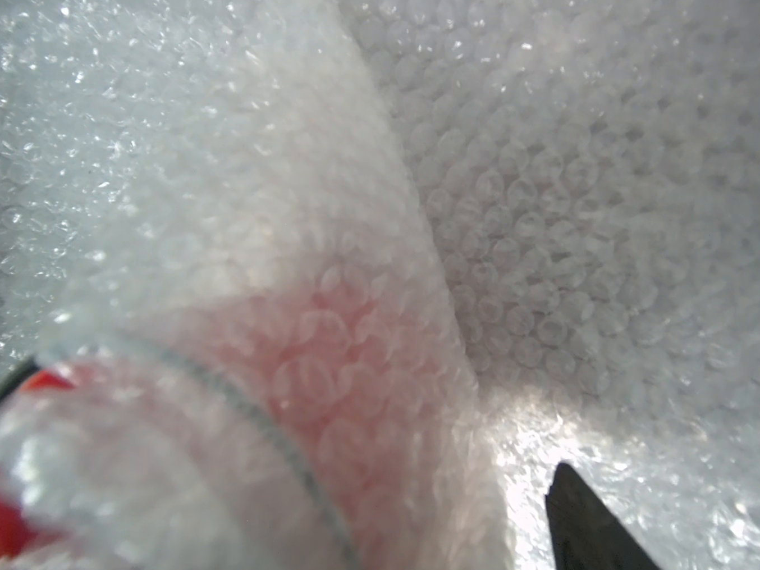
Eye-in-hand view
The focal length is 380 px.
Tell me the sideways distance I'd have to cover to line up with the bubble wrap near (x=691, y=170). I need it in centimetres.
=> 7.7 cm to the right
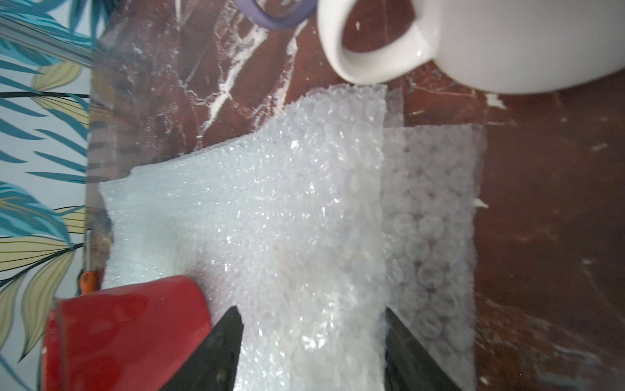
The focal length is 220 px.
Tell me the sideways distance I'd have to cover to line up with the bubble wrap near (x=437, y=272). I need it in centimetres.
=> 5.9 cm to the right
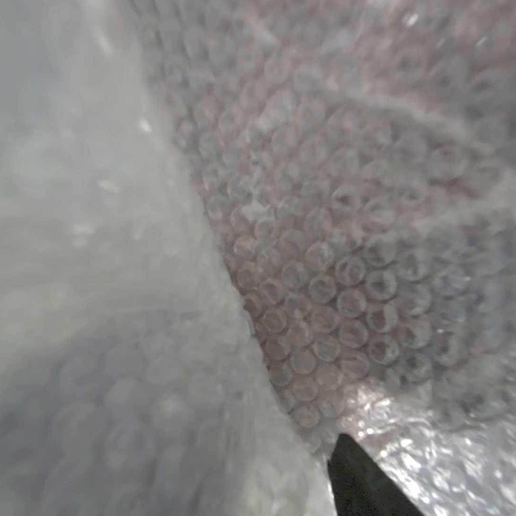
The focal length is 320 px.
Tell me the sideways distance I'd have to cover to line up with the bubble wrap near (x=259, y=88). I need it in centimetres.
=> 1.4 cm to the right
